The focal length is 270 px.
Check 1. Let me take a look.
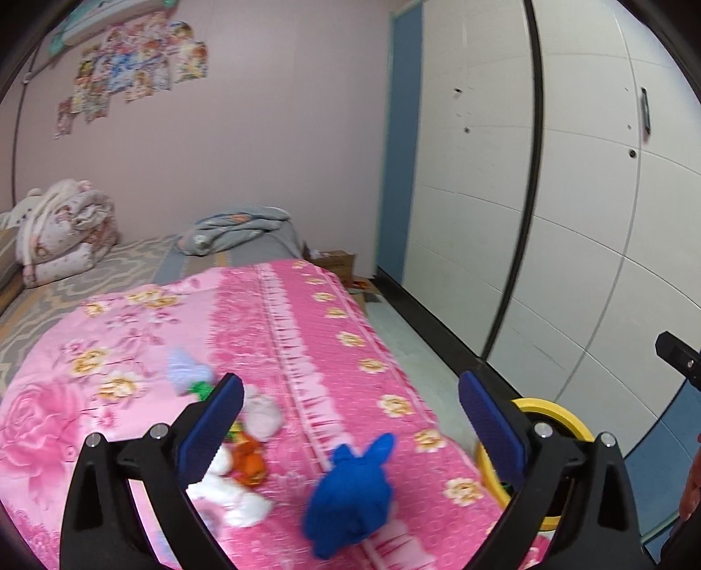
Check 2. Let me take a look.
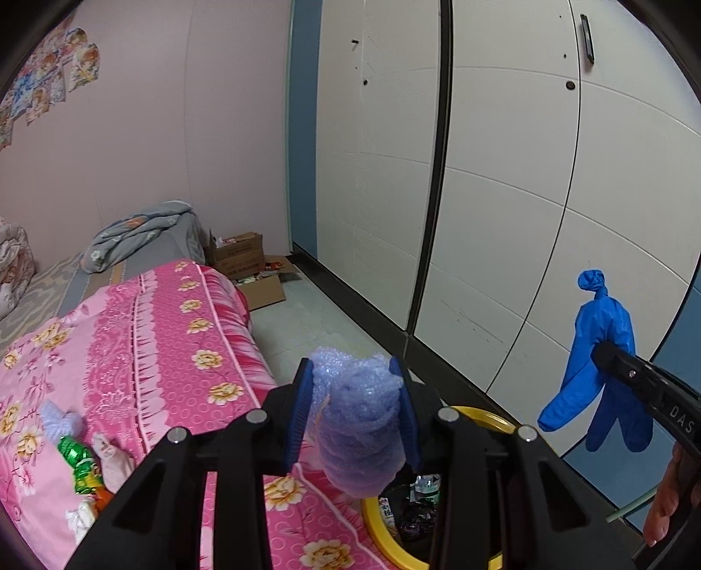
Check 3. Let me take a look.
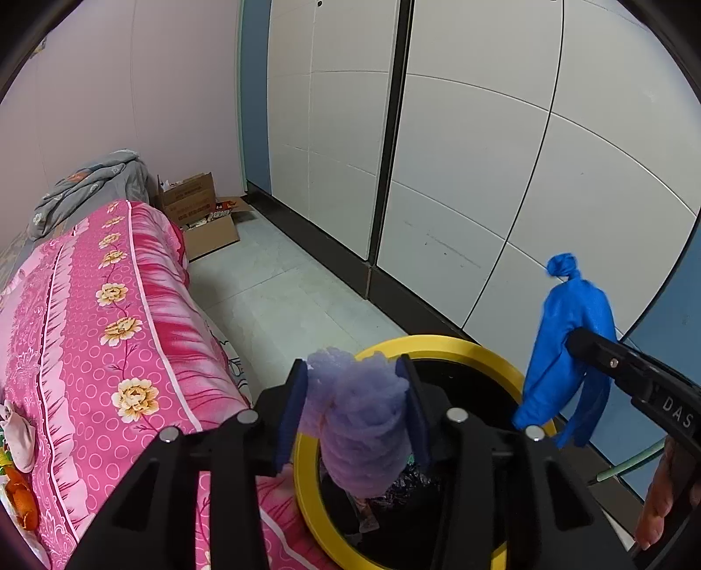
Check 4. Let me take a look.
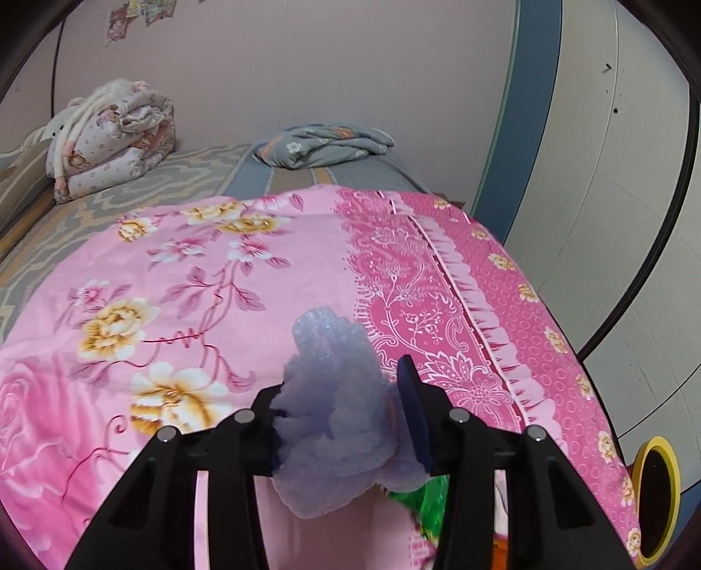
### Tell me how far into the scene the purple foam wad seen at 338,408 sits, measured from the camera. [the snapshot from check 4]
Around 3.3 inches.

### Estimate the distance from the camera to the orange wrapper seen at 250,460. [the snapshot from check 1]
Approximately 9.7 inches.

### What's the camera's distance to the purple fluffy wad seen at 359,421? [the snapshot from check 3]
I'd estimate 3.6 inches.

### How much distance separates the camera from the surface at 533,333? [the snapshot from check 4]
Close to 11.5 inches.

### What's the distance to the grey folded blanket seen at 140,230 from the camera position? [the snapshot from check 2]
It's about 34.8 inches away.

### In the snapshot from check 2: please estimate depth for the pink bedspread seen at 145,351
It's roughly 14.9 inches from the lens.

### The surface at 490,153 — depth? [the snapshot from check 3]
Maybe 18.0 inches.

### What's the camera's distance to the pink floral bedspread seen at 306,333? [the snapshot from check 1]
Estimated at 20.4 inches.

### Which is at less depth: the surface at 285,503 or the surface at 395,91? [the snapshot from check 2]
Going with the surface at 285,503.

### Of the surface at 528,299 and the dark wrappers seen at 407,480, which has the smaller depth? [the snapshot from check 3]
That's the dark wrappers seen at 407,480.

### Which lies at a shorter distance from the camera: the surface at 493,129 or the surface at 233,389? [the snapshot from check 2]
That's the surface at 233,389.

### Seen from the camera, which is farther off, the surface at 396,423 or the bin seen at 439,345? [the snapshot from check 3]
It would be the bin seen at 439,345.

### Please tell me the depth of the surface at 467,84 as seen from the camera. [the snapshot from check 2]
19.4 inches or so.

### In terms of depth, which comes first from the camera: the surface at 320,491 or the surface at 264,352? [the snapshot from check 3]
The surface at 320,491 is the nearer one.

